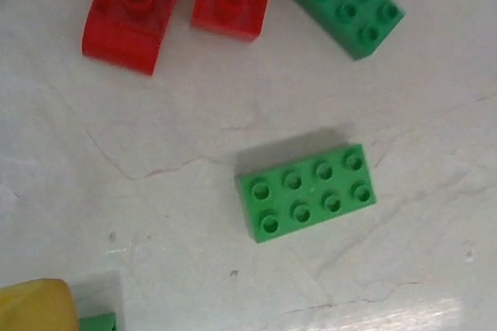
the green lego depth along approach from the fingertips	13 centimeters.
